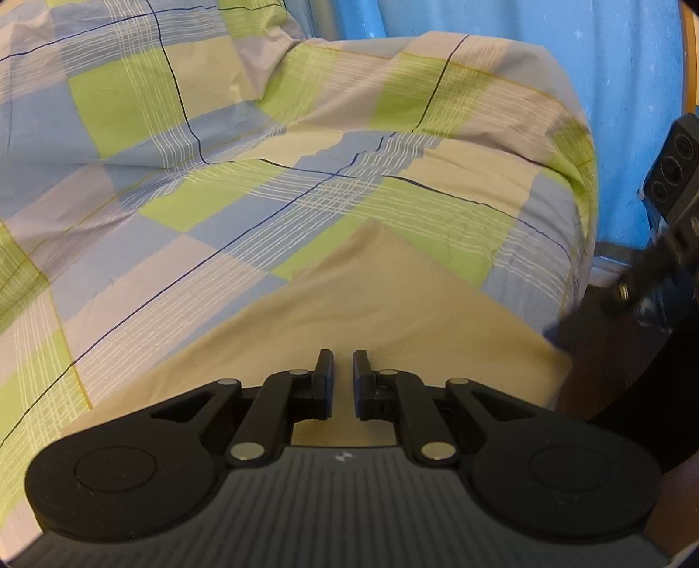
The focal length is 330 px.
The estimated depth of the spot at pixel (x=445, y=398) from the camera is 8.6 cm.
The depth of the spot at pixel (x=313, y=261) is 24.7 cm.
The distance between the camera and the spot at pixel (x=514, y=415) comes out to 7.1 cm.
Relative to the camera, the spot at pixel (x=336, y=197) sits at a depth of 32.2 cm.
Judging by eye, the spot at pixel (x=206, y=186) is 40.5 cm from the camera.
Comparing the spot at pixel (x=600, y=257) and the spot at pixel (x=360, y=200), the smaller distance from the camera belongs to the spot at pixel (x=360, y=200).
The segment joining the spot at pixel (x=514, y=415) and the spot at pixel (x=600, y=257) has a length of 89.8 cm.
